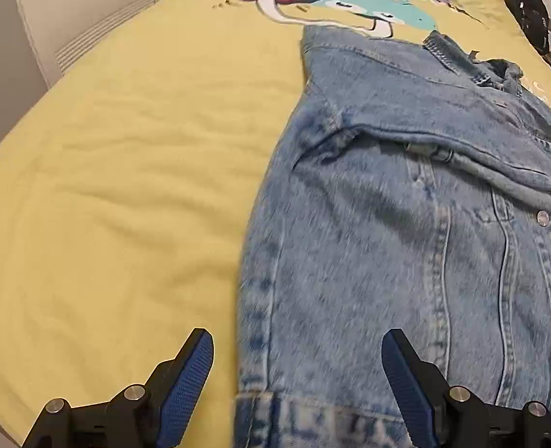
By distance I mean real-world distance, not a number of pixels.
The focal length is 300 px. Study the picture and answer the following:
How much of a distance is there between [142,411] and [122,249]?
0.156m

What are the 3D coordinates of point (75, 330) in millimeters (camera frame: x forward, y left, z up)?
(166, 142, -69)

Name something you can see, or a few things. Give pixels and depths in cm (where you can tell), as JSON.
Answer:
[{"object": "yellow bed", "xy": [100, 199], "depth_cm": 22.0}, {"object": "blue denim jacket", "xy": [438, 238], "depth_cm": 19.2}, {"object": "black bag", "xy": [531, 14]}]

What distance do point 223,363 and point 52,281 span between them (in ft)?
0.507

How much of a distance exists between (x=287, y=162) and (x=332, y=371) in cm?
14.9

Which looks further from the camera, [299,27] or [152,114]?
[299,27]

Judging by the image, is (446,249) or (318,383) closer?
(318,383)

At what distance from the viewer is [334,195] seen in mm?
208

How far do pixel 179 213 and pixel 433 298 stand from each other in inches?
7.26

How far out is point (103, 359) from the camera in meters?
0.156

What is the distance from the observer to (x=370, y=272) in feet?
0.593

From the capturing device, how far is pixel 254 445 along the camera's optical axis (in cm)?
12.1

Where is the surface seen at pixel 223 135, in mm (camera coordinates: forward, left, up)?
(257, 46, 79)

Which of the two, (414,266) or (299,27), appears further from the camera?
(299,27)

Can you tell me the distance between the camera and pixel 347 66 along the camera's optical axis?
0.284m

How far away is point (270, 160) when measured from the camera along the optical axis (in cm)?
24.0

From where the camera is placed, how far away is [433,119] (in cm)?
23.9

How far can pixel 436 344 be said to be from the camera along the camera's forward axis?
154 mm
